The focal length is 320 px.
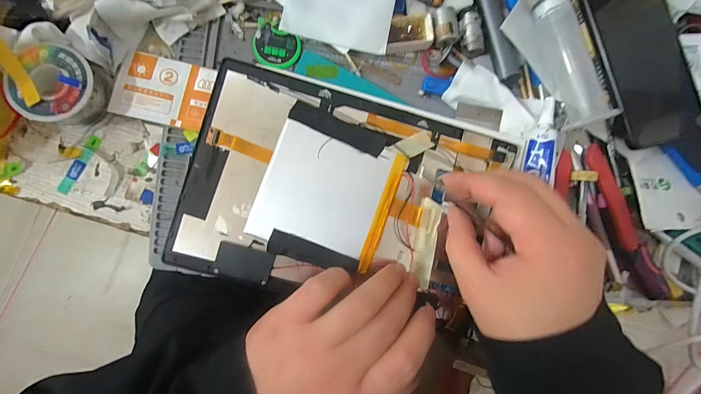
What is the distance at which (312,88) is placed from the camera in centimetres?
24.4

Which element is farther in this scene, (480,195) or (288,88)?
(288,88)

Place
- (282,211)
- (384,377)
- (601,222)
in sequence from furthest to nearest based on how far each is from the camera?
(601,222)
(282,211)
(384,377)

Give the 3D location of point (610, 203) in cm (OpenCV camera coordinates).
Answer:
(21.5, 0.5, 26.4)

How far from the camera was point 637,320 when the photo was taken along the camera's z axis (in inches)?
11.14

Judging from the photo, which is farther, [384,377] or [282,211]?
[282,211]

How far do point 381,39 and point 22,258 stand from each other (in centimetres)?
120.6

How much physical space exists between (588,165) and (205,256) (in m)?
0.315

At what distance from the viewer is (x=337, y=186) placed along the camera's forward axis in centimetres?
24.2

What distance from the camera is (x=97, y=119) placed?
24.2 cm

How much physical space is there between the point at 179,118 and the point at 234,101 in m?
0.046

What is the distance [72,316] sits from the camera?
90.2 centimetres

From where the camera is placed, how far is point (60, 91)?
214 millimetres

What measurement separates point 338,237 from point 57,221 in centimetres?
97.9

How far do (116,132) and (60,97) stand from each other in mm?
40

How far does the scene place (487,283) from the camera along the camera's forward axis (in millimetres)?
191

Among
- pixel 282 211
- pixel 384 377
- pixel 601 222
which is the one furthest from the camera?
pixel 601 222

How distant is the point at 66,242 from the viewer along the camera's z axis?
0.872 meters

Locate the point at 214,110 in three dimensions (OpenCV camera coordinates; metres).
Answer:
(-0.101, -0.064, 0.238)

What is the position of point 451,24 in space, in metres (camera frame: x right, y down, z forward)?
(0.080, -0.135, 0.251)

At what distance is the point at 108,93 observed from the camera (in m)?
0.244

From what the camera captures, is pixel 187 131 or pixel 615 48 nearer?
pixel 187 131

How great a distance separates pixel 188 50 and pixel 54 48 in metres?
0.082
